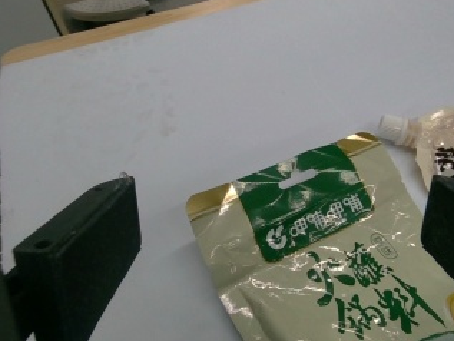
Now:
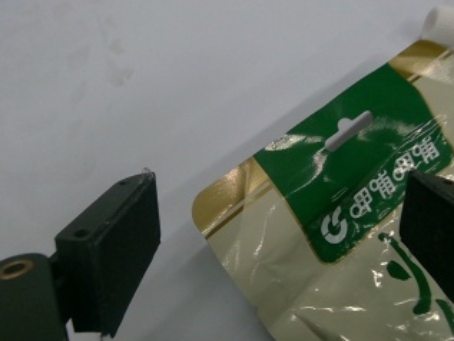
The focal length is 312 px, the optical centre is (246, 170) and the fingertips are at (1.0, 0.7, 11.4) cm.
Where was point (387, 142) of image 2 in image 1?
[325, 191]
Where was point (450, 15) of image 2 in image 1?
[391, 120]
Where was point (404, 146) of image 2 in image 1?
[337, 197]
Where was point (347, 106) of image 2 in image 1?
[299, 164]
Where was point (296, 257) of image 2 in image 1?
[245, 250]
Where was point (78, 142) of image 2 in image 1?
[130, 165]
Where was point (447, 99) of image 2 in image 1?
[374, 172]
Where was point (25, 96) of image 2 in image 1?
[105, 134]
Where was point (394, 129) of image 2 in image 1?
[331, 184]
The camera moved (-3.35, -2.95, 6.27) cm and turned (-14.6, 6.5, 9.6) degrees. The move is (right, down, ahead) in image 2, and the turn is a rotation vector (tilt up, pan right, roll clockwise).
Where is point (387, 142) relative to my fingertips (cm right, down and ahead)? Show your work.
Match in image 1: (325, 191)
Lens distortion: small
Corrected for the turn = (325, 191) rotated by (14.6, -6.5, -9.6) degrees = (285, 101)
Disparity in x = 285 - 387 = -102 px
Pixels from centre = 285 - 246 = 39 px
Depth = (focal length × move right - pixels from centre × move ahead) / disparity = (312 × (-3.35) - 39 × 6.27) / (-102) = (-1045.2 - 244.53) / (-102) = -1289.73 / (-102) = 12.6 cm
Right of the camera = (x - centre x) × depth / focal length = (387 - 246) × 12.6 / 312 = 5.7 cm
Down from the camera = (y - centre y) × depth / focal length = (142 - 170) × 12.6 / 312 = -1.1 cm
From the fingertips = (right, down, depth) - fingertips = (5.7, -1.1, 12.6) - (1.0, 0.7, 11.4) = (4.7, -1.8, 1.2) cm
Would closing now pinch that exact spot? no
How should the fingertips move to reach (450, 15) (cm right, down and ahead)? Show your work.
Match in image 1: (391, 120)
Lens distortion: small
Corrected for the turn = (391, 120) rotated by (14.6, -6.5, -9.6) degrees = (343, 15)
Disparity in x = 343 - 450 = -107 px
Pixels from centre = 343 - 246 = 97 px
Depth = (focal length × move right - pixels from centre × move ahead) / disparity = (312 × (-3.35) - 97 × 6.27) / (-107) = (-1045.2 - 608.19) / (-107) = -1653.39 / (-107) = 15.5 cm
Right of the camera = (x - centre x) × depth / focal length = (450 - 246) × 15.5 / 312 = 10.1 cm
Down from the camera = (y - centre y) × depth / focal length = (15 - 170) × 15.5 / 312 = -7.7 cm
From the fingertips = (right, down, depth) - fingertips = (10.1, -7.7, 15.5) - (1.0, 0.7, 11.4) = (9.1, -8.4, 4.1) cm
Would closing now pinch that exact spot? no
